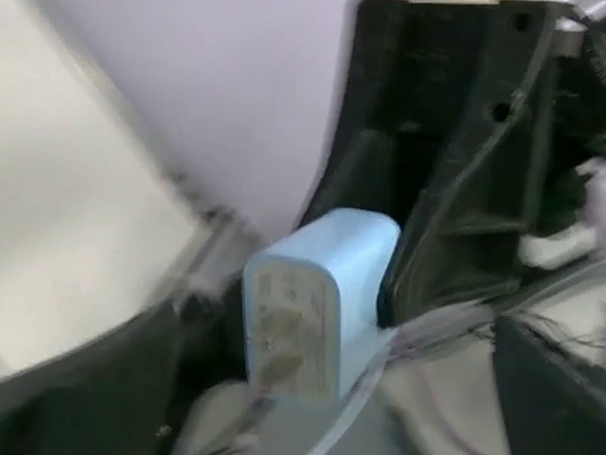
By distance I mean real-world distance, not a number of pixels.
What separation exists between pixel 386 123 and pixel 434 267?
78 mm

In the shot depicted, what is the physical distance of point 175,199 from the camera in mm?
712

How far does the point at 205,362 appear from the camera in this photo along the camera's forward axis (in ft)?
1.69

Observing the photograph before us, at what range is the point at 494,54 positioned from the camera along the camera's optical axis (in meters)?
0.19

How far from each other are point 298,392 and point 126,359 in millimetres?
48

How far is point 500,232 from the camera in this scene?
20.4 cm

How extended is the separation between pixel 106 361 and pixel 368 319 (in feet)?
0.23

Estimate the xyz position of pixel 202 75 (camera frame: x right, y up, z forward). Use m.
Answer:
(-0.119, 0.182, 0.726)

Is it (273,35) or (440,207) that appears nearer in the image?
(440,207)

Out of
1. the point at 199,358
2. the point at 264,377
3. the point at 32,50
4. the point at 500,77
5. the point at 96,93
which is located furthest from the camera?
the point at 96,93

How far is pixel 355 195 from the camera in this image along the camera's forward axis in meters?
0.21

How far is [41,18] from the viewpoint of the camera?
662 mm

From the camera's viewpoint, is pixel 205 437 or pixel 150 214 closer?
pixel 205 437

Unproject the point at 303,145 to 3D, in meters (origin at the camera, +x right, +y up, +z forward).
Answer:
(0.001, 0.102, 0.746)

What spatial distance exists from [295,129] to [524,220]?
1.829ft

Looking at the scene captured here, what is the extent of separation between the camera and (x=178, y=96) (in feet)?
2.43

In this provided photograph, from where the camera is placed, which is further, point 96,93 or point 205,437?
point 96,93

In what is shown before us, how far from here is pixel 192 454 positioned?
52.1 centimetres

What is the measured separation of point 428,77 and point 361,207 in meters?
0.06

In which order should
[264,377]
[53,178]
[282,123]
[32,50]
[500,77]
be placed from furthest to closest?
[282,123], [32,50], [53,178], [500,77], [264,377]

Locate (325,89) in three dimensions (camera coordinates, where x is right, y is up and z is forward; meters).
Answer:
(0.028, 0.165, 0.711)

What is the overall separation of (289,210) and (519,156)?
59.8 centimetres

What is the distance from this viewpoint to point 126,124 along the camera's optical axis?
0.70 m
